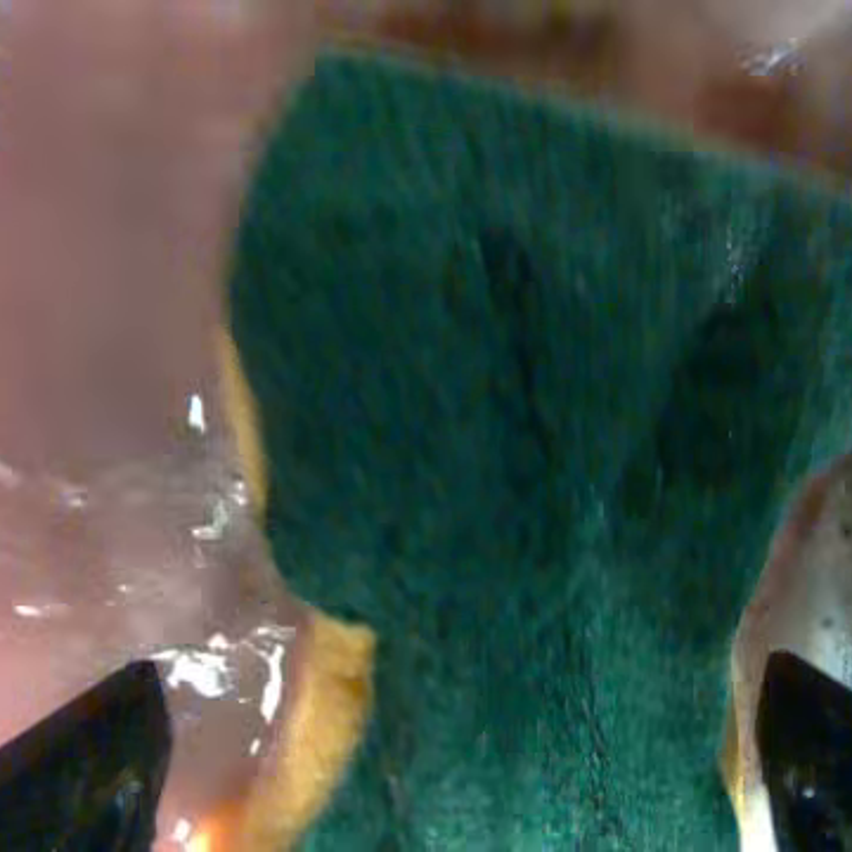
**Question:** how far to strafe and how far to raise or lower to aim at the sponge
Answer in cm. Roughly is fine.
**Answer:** Correction is 1 cm to the right and 5 cm up.

